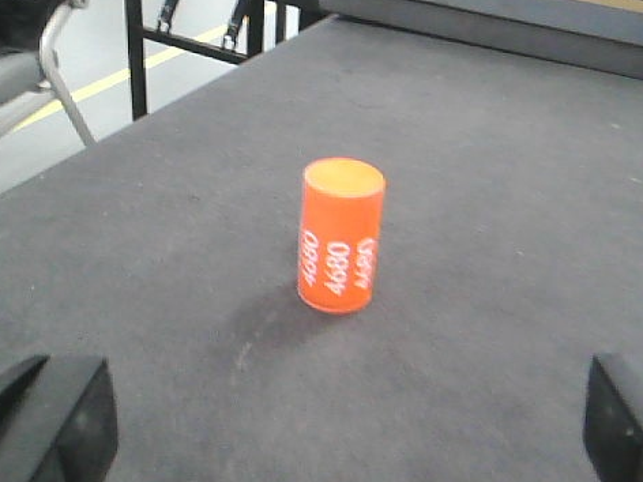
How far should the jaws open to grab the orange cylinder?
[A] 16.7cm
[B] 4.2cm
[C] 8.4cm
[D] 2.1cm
B
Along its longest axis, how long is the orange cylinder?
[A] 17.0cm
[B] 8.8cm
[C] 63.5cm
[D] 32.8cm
B
